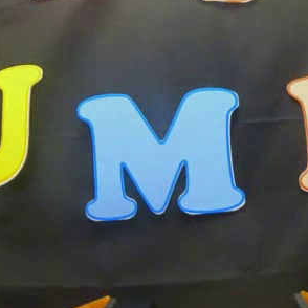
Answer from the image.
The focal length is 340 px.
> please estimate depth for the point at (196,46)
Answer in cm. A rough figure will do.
73
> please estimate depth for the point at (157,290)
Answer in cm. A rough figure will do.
69
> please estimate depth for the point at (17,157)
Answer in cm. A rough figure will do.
72
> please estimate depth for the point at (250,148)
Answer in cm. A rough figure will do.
71
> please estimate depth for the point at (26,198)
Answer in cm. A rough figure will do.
73
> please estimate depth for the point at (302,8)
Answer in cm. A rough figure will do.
72
